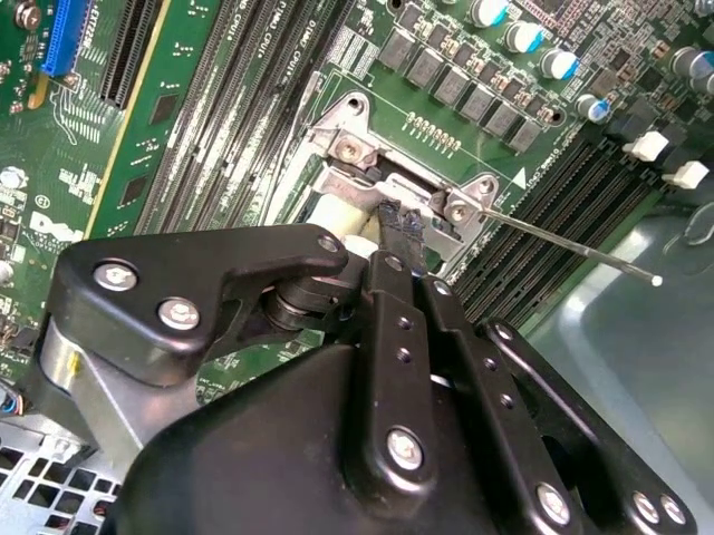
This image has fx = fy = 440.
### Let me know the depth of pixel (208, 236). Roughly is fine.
roughly 4 in

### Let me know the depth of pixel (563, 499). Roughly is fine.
roughly 3 in

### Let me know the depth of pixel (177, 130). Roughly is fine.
roughly 6 in

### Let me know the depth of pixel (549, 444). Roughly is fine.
roughly 4 in

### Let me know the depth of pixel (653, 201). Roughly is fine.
roughly 7 in

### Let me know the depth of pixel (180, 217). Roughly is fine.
roughly 6 in

